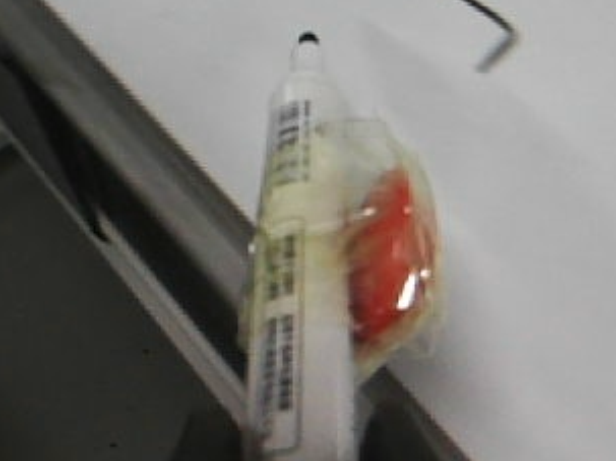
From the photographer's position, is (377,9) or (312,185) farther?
(377,9)

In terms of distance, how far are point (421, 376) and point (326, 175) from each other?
8.9cm

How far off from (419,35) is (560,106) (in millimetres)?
38

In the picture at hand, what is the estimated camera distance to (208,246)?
26.0 cm

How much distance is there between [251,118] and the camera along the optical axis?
0.835 ft

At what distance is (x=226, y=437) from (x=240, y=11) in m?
0.17

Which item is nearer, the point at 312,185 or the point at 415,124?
the point at 312,185

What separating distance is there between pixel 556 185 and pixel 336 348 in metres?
0.10

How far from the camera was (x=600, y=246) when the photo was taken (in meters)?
0.20

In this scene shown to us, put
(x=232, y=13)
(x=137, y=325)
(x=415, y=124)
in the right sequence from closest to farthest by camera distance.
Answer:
(x=415, y=124) < (x=232, y=13) < (x=137, y=325)

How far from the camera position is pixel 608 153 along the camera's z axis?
0.640 feet

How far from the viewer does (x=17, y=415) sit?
3.922 ft

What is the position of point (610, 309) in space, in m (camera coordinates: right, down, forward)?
(0.060, 0.016, 0.196)

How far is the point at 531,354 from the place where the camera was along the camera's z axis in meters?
0.21

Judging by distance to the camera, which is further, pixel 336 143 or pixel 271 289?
pixel 336 143

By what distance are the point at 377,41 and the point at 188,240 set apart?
75mm

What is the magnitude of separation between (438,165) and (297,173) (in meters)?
0.08

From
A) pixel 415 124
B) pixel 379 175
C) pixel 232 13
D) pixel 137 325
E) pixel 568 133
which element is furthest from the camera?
pixel 137 325

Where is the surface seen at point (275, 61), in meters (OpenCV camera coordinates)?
(-0.008, -0.042, 0.249)

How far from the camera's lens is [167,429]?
1161 millimetres

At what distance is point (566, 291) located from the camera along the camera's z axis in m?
0.20

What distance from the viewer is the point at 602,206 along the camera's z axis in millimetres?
196

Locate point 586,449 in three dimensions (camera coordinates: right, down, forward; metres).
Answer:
(0.056, 0.044, 0.201)
